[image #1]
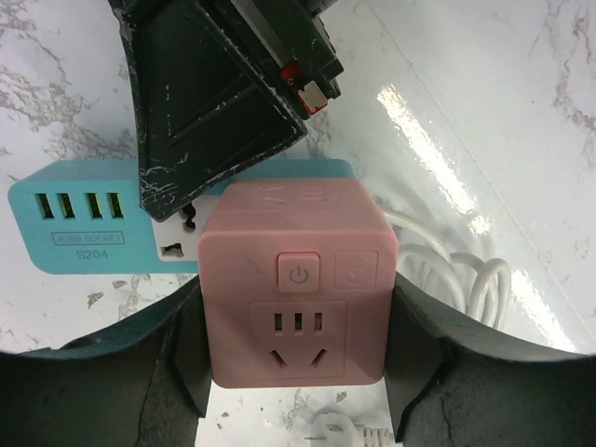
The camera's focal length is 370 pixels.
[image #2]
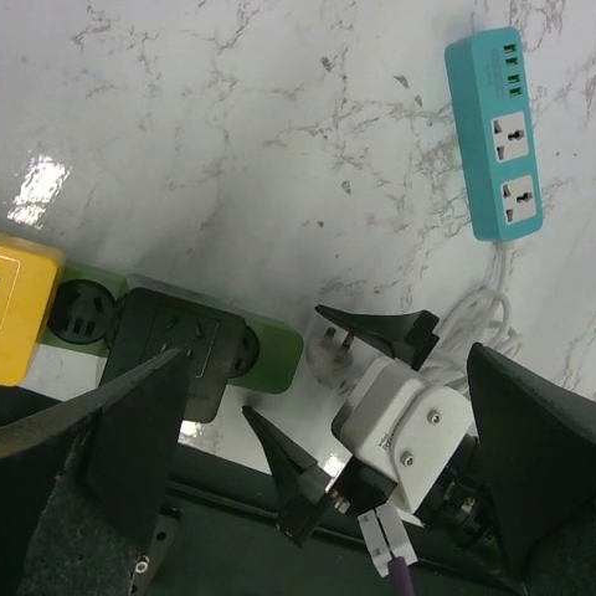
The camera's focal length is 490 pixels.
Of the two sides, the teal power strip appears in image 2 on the right.
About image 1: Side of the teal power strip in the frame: left.
